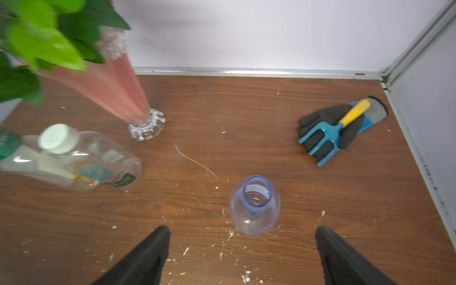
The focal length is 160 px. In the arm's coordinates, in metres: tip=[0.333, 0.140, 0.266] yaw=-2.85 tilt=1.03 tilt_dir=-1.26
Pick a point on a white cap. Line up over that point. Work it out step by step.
White cap: pixel (59, 139)
Where the gripper would land: (240, 246)
Gap right in the image ~ -0.265 m
Gap up in the image ~ 0.121 m
Image right, in the arm's axes = (cos(yaw), sin(yaw)) = (cos(-2.85), sin(-2.85)) = (-0.958, -0.287)
Image up, in the arm's axes = (-sin(yaw), cos(yaw)) = (0.287, -0.958)
Move = gap right * image right + gap up * image up = -0.265 * (-0.958, -0.287) + 0.121 * (0.287, -0.958) = (0.289, -0.040) m
Target = tip + move = (0.333, 0.140) + (0.289, -0.040) = (0.622, 0.100) m
Distance to move = sqrt(0.289**2 + (-0.040)**2) = 0.292 m
Lined up already (within 0.02 m)? 0.292 >= 0.02, so no
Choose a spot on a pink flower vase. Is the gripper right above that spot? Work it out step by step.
Pink flower vase: pixel (108, 83)
Where the gripper would land: (240, 246)
Gap right in the image ~ -0.221 m
Gap up in the image ~ 0.214 m
Image right, in the arm's axes = (cos(yaw), sin(yaw)) = (cos(-2.85), sin(-2.85)) = (-0.958, -0.287)
Image up, in the arm's axes = (-sin(yaw), cos(yaw)) = (0.287, -0.958)
Move = gap right * image right + gap up * image up = -0.221 * (-0.958, -0.287) + 0.214 * (0.287, -0.958) = (0.273, -0.142) m
Target = tip + move = (0.333, 0.140) + (0.273, -0.142) = (0.606, -0.002) m
Distance to move = sqrt(0.273**2 + (-0.142)**2) = 0.308 m
Lined up (within 0.02 m)? 0.308 >= 0.02, so no
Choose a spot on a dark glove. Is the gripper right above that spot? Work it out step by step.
Dark glove: pixel (330, 115)
Where the gripper would land: (240, 246)
Gap right in the image ~ 0.236 m
Gap up in the image ~ 0.276 m
Image right, in the arm's axes = (cos(yaw), sin(yaw)) = (cos(-2.85), sin(-2.85)) = (-0.958, -0.287)
Image up, in the arm's axes = (-sin(yaw), cos(yaw)) = (0.287, -0.958)
Move = gap right * image right + gap up * image up = 0.236 * (-0.958, -0.287) + 0.276 * (0.287, -0.958) = (-0.147, -0.332) m
Target = tip + move = (0.333, 0.140) + (-0.147, -0.332) = (0.186, -0.192) m
Distance to move = sqrt((-0.147)**2 + (-0.332)**2) = 0.363 m
Lined up (within 0.02 m)? 0.363 >= 0.02, so no
